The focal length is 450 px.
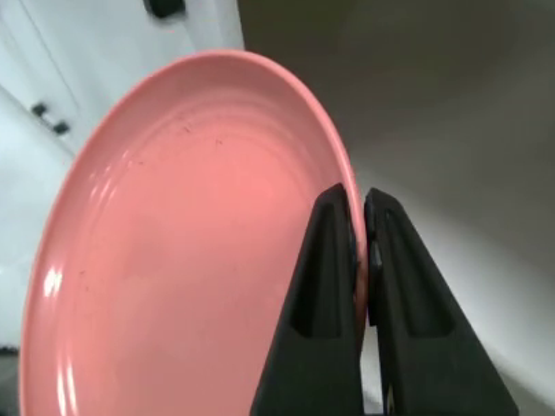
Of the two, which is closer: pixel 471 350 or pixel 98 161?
pixel 471 350

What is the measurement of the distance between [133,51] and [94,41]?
8.1 cm

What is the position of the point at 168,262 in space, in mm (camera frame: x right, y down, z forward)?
(-40, 21, 177)

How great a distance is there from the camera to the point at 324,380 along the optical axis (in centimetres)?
7.1

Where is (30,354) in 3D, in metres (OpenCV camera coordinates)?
(-0.101, 0.061, 0.199)

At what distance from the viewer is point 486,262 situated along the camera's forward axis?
1.109 feet

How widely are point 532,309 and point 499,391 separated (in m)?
0.29

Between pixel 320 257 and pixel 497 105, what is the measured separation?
16.81 inches

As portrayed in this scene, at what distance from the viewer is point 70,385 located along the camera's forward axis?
192mm

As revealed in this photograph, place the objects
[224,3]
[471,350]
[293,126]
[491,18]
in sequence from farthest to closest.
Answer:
[491,18]
[224,3]
[293,126]
[471,350]

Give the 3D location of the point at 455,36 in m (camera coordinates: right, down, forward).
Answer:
(0.213, -0.205, 0.523)

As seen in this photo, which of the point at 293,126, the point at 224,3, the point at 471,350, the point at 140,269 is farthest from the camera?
the point at 224,3

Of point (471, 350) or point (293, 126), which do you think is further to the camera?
point (293, 126)

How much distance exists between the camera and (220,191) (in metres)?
0.17

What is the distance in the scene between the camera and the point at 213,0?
26.8 cm

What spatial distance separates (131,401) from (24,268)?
0.87 meters

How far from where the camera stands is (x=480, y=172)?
39.5 centimetres

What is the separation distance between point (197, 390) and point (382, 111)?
1.223ft

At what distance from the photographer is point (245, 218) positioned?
15.6cm

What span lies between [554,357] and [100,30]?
1.413 feet

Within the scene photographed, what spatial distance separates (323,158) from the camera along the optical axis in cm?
13.2

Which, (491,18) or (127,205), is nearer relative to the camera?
(127,205)

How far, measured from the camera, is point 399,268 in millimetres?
94
